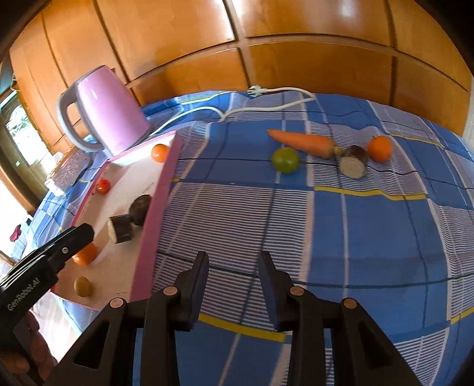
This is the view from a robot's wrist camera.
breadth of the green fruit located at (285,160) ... 3.3 cm
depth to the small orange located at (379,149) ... 17.7 cm
